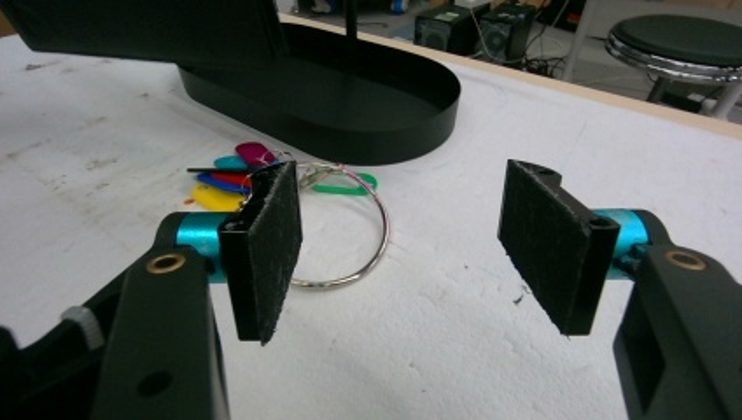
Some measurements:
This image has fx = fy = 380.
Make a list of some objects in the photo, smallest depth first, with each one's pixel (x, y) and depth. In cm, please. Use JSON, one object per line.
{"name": "colorful plastic key tag", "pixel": [212, 198], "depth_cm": 24.1}
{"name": "colorful plastic key tag", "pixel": [240, 184], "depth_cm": 24.3}
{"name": "colorful plastic key tag", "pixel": [324, 188], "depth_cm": 25.8}
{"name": "silver metal ring", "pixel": [322, 170], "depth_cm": 26.0}
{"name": "colorful plastic key tag", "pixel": [226, 161], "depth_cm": 27.8}
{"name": "colorful plastic key tag", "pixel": [252, 153], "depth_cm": 28.1}
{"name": "black oval tray", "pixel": [335, 97], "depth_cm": 36.3}
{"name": "black round stool", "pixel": [704, 51], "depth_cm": 76.6}
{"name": "black speaker", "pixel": [448, 28], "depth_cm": 146.8}
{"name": "black speaker", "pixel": [504, 30], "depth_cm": 153.4}

